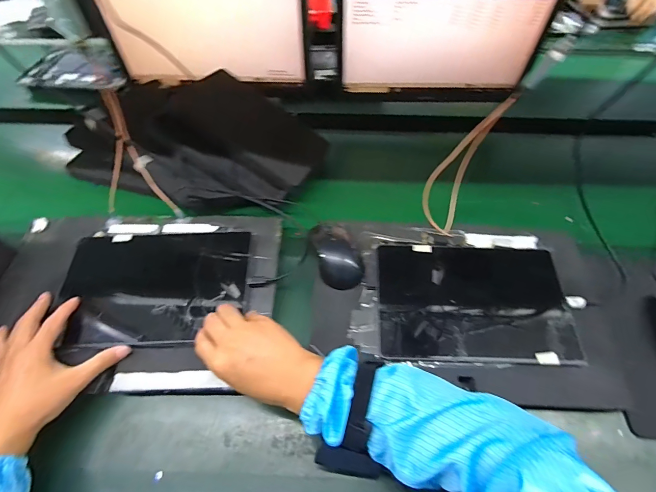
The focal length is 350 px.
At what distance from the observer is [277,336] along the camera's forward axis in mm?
390

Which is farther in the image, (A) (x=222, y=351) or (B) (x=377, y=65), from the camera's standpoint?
(B) (x=377, y=65)

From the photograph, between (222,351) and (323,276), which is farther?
(323,276)

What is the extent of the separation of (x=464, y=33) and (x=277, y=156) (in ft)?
1.618

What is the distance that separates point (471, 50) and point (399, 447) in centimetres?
82.8

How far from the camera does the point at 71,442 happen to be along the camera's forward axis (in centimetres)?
40.7

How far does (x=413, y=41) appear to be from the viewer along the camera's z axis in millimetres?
828

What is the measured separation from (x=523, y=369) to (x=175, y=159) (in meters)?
0.596

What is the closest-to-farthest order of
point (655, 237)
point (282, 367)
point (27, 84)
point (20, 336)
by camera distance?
point (282, 367) < point (20, 336) < point (655, 237) < point (27, 84)

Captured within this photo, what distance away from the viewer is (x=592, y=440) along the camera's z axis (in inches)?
16.06

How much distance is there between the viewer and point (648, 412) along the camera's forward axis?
0.614m

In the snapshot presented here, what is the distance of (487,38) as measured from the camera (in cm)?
76.4

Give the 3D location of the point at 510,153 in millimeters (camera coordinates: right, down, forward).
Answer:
(443, -224, 843)

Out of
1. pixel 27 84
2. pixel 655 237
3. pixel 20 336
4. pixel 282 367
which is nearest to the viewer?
pixel 282 367

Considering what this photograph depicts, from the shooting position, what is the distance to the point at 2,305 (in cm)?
49.0

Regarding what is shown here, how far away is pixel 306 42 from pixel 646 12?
3.187 feet

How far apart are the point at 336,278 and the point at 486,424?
25.8 centimetres

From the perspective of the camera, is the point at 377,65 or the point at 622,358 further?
the point at 377,65

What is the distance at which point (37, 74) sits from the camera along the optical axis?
83.0 centimetres

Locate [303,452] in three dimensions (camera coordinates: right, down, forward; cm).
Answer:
(-2.8, 24.1, 40.3)

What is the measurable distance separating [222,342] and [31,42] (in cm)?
115.4

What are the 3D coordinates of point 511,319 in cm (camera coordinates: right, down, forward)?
(45.5, 18.1, 84.9)

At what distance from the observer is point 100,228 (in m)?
0.549
